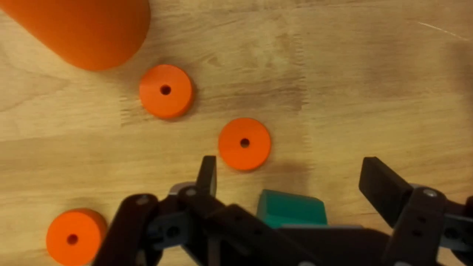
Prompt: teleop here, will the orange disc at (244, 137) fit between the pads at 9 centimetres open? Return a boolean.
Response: true

